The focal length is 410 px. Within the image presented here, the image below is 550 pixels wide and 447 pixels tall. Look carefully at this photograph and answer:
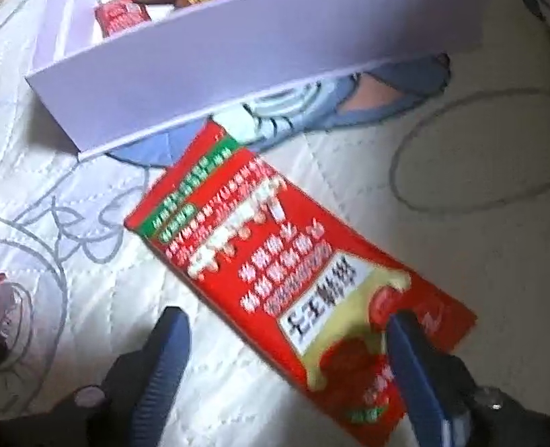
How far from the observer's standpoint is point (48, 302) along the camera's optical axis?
16.2cm

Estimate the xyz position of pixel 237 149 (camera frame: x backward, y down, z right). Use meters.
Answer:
(-0.169, -0.030, -0.016)

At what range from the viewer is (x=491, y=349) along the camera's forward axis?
13.3 centimetres

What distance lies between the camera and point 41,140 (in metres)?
0.20

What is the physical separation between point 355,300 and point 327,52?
0.369 ft

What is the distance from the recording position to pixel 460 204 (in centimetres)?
15.6

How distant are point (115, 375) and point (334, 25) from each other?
158mm

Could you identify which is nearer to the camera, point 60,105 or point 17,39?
point 60,105

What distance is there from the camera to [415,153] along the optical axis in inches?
6.56

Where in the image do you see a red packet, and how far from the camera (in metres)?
[289,272], 0.145 metres

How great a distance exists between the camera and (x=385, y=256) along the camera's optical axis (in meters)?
0.14

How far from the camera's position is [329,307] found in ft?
0.45

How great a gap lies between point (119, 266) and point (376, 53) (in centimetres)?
15.4

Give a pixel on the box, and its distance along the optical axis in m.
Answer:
(263, 63), 0.175 m

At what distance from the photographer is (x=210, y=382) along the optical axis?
5.54 inches

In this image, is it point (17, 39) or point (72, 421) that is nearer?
point (72, 421)

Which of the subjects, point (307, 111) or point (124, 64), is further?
point (307, 111)

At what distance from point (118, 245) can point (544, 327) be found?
7.01 inches

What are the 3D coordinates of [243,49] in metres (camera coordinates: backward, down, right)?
(-0.166, -0.074, -0.014)
